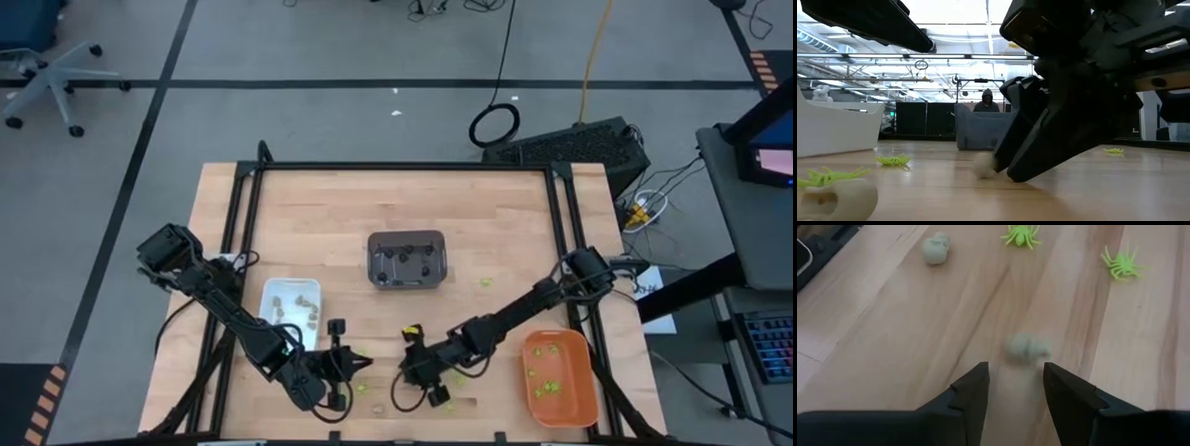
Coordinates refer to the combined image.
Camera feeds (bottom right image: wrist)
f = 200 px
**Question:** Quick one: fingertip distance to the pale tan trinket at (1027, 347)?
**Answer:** 2.0 centimetres

